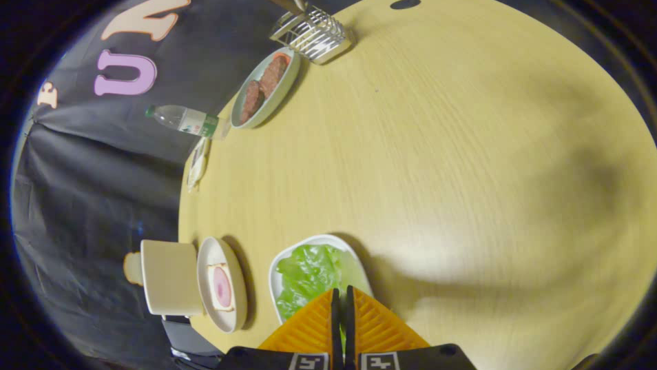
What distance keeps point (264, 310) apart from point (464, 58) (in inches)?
18.07

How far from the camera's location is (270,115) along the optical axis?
0.39m

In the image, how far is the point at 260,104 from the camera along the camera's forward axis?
40.7 cm

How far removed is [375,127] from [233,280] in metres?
0.31

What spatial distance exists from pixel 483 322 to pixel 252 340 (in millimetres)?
367

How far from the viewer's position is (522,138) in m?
0.13

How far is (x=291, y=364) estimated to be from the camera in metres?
0.05

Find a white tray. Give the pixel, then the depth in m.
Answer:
[352, 252], 0.184 m

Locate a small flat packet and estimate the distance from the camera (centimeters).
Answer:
(198,164), 61.0 centimeters

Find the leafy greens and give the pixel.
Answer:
(308, 273)

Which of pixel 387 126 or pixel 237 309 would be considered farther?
pixel 237 309

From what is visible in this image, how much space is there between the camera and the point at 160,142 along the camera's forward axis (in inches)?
32.50

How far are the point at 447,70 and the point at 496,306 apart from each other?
0.866 ft

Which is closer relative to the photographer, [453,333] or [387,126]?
[453,333]

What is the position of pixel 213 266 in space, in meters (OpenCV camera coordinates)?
(-0.240, 0.184, 0.393)

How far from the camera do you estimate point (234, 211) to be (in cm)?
39.2

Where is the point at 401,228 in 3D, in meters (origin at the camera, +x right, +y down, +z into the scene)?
(0.062, 0.042, 0.184)

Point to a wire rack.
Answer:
[312, 33]

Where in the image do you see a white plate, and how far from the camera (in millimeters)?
(209, 259), 418 millimeters

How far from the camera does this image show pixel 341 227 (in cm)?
22.3

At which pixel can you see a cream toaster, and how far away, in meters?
[171, 278], 0.421 meters

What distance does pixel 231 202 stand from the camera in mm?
409

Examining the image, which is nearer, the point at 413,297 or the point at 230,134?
the point at 413,297
